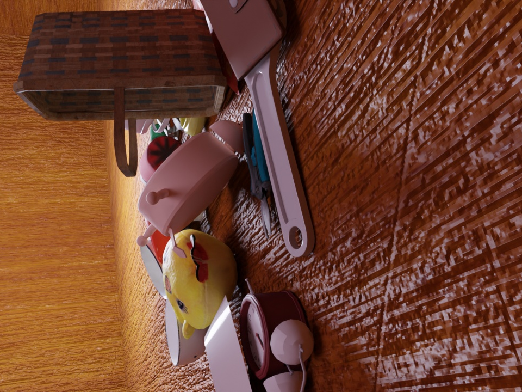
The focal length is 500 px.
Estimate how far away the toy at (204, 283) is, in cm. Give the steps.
Edge pixels: (188, 229), (188, 339)
Actual size across the view ≈ 15.2 cm
Size in pixels = 339 - 229 = 110 px
Distance from the camera = focal length * actual size / size in pixels = 500 * 15.2 / 110 = 69.1 cm
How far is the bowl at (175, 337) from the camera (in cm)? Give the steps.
Edge pixels: (170, 303), (173, 364)
Actual size across the view ≈ 10.2 cm
Size in pixels = sqrt((173 - 170)^2 + (364 - 303)^2) = 61 px
Distance from the camera = focal length * actual size / size in pixels = 500 * 10.2 / 61 = 83.6 cm
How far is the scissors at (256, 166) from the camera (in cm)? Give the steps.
Edge pixels: (248, 112), (268, 237)
Actual size across the view ≈ 13.6 cm
Size in pixels = sqrt((268 - 248)^2 + (237 - 112)^2) = 127 px
Distance from the camera = focal length * actual size / size in pixels = 500 * 13.6 / 127 = 53.5 cm
